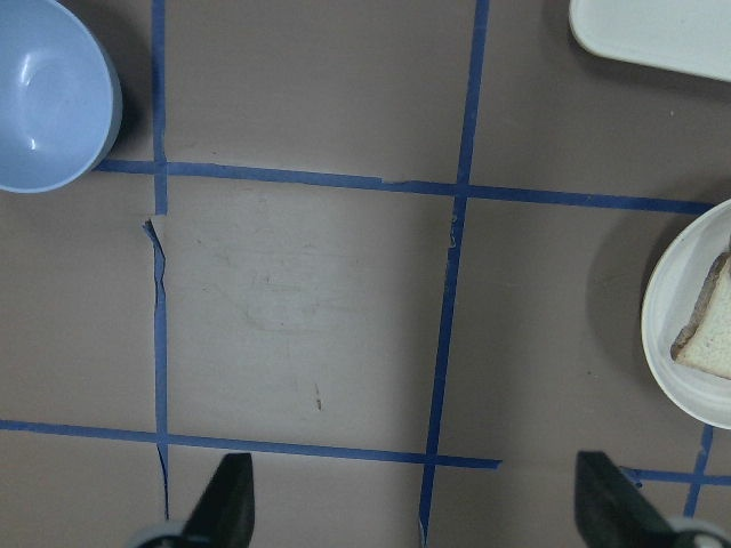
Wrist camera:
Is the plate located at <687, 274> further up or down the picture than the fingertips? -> The plate located at <687, 274> is further up in the picture.
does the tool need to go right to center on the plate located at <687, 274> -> yes
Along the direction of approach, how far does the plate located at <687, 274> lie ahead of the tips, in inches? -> Estimated 10.8 inches.
